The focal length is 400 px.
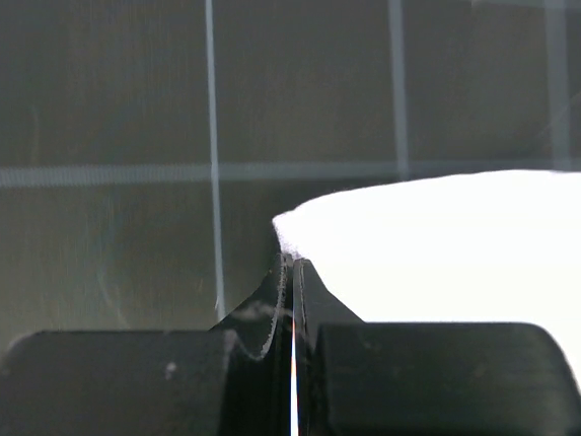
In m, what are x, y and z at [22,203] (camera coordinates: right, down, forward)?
(-0.126, -0.007, 0.189)

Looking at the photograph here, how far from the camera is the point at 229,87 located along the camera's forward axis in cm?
20.8

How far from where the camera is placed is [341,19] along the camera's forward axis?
0.721 ft

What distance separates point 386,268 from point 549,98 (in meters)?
0.154

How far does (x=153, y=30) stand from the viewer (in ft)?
0.662

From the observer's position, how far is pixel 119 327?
0.641 feet

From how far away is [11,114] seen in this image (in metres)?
0.189

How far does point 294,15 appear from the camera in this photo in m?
0.215

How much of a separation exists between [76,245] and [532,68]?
0.914 ft

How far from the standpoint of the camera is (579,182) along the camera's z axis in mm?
242

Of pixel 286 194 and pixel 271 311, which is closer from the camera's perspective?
pixel 271 311

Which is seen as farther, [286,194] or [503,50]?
[503,50]

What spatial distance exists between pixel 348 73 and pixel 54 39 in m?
0.148

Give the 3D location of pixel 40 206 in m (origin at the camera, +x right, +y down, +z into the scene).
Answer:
(-0.118, -0.005, 0.190)

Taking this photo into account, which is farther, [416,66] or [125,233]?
[416,66]

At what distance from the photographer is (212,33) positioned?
0.207 meters

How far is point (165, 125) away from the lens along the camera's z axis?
7.93 inches

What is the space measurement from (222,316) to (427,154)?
0.145 metres

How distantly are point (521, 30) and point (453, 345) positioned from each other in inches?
10.83

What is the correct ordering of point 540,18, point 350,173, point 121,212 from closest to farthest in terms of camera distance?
point 121,212, point 350,173, point 540,18

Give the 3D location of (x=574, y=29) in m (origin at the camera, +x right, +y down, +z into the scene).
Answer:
(0.181, -0.120, 0.247)

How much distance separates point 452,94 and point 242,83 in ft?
0.401

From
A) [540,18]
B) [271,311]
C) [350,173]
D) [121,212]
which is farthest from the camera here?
[540,18]
